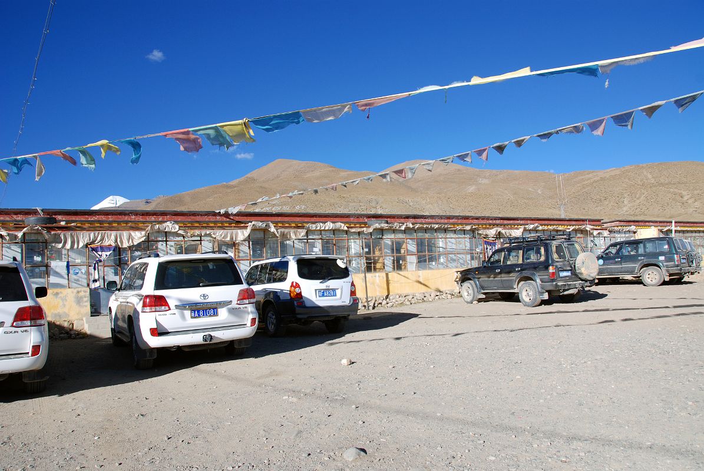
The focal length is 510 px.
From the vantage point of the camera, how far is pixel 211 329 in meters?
7.75

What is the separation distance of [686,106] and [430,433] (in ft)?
24.7

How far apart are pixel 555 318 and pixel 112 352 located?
9.39 m

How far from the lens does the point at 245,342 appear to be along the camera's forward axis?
330 inches

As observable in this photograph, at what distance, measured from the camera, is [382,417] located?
193 inches

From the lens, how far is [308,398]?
571cm

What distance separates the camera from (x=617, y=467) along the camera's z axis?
139 inches

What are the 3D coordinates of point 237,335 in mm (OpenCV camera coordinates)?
(-1781, 1556, 7957)

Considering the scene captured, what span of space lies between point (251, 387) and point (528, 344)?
179 inches

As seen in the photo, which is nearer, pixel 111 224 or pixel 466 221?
pixel 111 224

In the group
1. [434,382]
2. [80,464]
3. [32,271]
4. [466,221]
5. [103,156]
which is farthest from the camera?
[466,221]

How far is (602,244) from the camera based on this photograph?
100 feet

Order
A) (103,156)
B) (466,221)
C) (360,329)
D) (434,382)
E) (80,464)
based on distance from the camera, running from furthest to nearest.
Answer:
(466,221) → (360,329) → (103,156) → (434,382) → (80,464)

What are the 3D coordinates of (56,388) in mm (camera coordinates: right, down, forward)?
(-3945, 2044, 6824)

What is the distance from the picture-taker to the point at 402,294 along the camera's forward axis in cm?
1925

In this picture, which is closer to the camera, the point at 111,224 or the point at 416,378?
the point at 416,378

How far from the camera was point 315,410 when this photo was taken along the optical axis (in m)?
5.25

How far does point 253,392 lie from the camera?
6145mm

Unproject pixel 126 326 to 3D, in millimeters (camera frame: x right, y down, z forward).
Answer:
(-3757, 1520, 8523)

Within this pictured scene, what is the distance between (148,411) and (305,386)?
1.81 m

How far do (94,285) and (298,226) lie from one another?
23.2ft

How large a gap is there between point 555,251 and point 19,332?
12.5 metres

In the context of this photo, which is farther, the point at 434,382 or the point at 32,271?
the point at 32,271
